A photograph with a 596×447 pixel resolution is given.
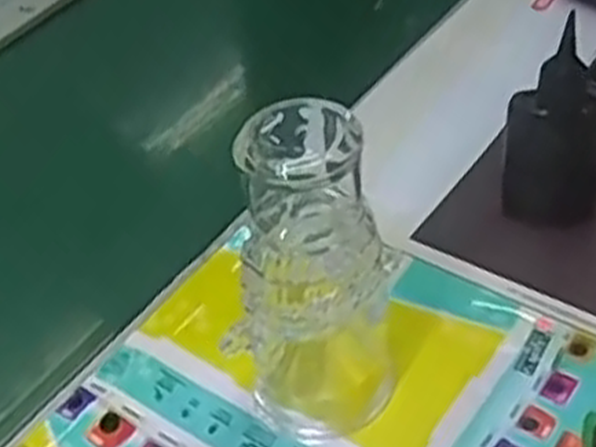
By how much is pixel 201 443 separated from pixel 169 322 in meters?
0.087

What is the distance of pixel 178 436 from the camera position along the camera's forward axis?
0.518 metres

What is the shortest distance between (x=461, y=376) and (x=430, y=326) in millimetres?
39

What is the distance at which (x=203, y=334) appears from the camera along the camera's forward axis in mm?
564

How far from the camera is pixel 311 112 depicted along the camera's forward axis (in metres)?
0.433

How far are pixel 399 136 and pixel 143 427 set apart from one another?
0.303 metres

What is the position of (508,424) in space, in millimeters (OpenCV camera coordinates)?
(109, 104, 505)

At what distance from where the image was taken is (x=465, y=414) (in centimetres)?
50.8

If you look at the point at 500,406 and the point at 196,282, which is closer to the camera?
the point at 500,406

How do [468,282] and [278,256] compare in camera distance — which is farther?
[468,282]

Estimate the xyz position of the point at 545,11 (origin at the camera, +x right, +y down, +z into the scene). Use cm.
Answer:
(19.2, -16.4, 77.2)

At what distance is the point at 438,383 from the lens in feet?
1.767

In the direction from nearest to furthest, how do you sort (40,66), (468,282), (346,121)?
(346,121), (468,282), (40,66)

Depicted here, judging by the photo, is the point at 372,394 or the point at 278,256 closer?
the point at 278,256

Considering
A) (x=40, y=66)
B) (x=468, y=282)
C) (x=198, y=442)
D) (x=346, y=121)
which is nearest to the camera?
(x=346, y=121)

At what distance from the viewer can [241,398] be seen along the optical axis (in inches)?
20.93

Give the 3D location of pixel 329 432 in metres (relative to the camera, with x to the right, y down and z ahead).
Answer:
(0.016, 0.108, 0.505)

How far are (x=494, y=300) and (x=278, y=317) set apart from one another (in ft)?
0.530

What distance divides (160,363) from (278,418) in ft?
0.263

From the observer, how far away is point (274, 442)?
51.0cm

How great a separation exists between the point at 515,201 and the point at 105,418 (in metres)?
0.273

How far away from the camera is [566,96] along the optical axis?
53.7 centimetres

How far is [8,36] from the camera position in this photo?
841mm
